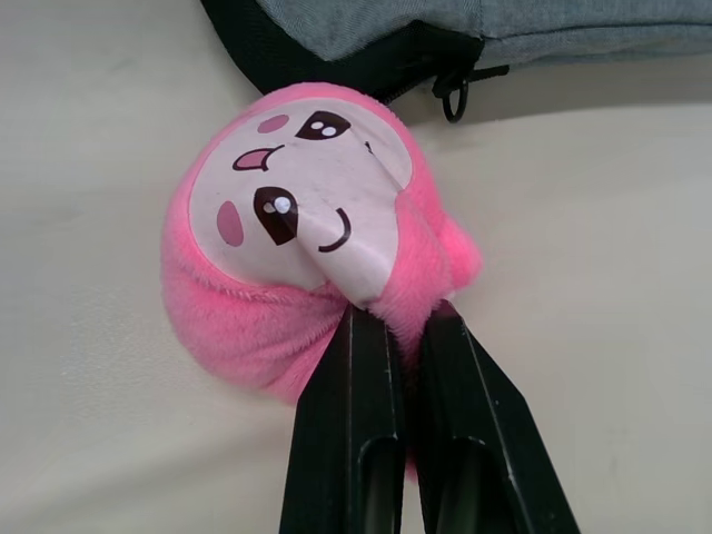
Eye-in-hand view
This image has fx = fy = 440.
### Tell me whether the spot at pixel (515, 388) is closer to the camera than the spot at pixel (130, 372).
Yes.

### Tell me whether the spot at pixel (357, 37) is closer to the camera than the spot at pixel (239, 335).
No.

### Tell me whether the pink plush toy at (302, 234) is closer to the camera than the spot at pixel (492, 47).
Yes.

